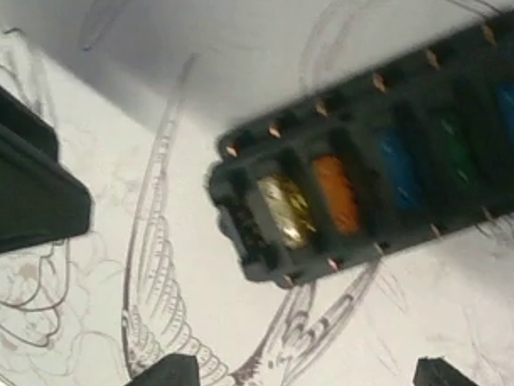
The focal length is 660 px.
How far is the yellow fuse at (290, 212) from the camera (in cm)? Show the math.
Physical span ~ 2.0 cm
Opposite edges: (274, 176), (304, 244)
Span in the image = sqrt((304 - 274)**2 + (244 - 176)**2) = 74 px
Distance from the camera = focal length * physical span / span in the image = 660 * 2.0 / 74 = 17.8 cm
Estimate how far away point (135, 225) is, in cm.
23.0
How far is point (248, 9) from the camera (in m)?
0.20
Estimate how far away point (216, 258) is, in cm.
22.6
